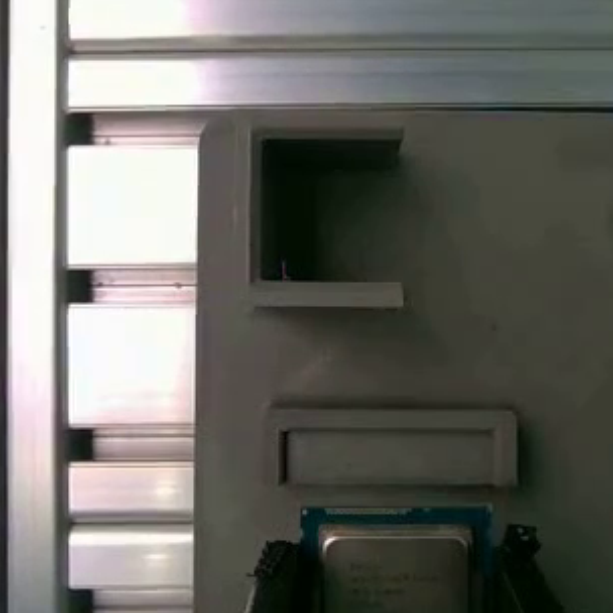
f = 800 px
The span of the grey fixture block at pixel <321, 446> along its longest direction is 57 mm.
